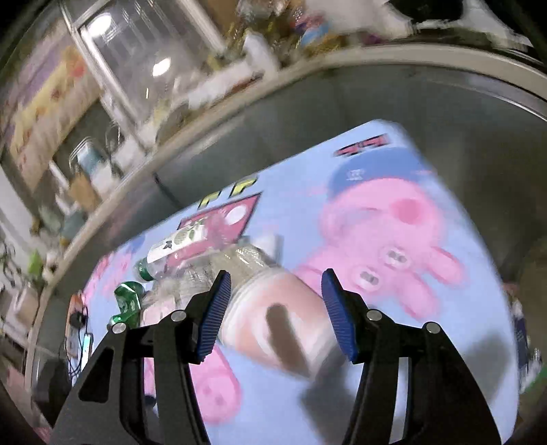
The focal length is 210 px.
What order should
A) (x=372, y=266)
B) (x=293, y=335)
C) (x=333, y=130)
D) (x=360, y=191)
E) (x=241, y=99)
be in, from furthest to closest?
1. (x=333, y=130)
2. (x=241, y=99)
3. (x=360, y=191)
4. (x=372, y=266)
5. (x=293, y=335)

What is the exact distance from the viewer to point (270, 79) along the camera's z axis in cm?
60.7

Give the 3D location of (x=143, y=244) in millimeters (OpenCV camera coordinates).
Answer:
(-335, 53, 469)

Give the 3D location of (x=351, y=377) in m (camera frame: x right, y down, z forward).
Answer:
(0.059, 0.115, 0.121)

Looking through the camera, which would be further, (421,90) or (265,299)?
(421,90)

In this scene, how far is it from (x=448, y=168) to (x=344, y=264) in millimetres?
494

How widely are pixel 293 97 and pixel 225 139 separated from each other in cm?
29.2

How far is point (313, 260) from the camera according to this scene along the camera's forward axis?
20.8 cm

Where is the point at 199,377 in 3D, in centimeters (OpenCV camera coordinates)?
(-8.1, 16.6, 17.3)

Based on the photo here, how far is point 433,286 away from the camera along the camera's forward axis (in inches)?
5.07

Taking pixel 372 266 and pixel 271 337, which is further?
pixel 372 266

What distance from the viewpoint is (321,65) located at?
60.5 cm

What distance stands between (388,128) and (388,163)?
0.085 meters

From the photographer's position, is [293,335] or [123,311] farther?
[123,311]

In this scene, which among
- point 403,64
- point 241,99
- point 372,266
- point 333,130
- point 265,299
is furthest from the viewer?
point 333,130

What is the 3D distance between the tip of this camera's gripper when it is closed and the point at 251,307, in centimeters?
3.6

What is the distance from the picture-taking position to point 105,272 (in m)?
0.522

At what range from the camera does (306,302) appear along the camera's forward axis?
0.467 ft

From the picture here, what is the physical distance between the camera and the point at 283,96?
65.0 cm

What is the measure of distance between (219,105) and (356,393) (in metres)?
0.810

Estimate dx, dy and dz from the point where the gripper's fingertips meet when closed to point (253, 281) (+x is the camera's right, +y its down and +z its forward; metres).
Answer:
(-0.017, 0.010, 0.037)

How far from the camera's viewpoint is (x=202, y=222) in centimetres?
24.0

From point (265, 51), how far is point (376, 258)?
949 mm

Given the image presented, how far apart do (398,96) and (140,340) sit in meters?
0.671

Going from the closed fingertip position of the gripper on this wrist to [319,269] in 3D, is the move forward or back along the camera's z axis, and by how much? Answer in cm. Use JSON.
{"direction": "forward", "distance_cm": 6.9}

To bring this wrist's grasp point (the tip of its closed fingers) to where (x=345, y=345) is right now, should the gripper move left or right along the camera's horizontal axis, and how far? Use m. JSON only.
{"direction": "right", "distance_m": 0.028}

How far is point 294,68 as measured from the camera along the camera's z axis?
60.4 cm
